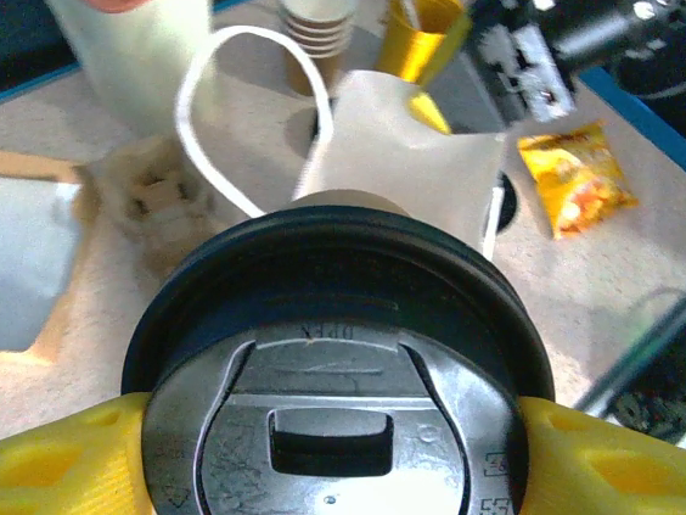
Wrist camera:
Q1. Distance of point (x=145, y=418) from the lens in mm?
A1. 81 mm

Q2. which is deeper the handle at (x=184, y=99) or point (x=173, y=152)
A2. Point (x=173, y=152)

Q3. What is the depth value of point (x=477, y=272) in mm?
A3. 85 mm

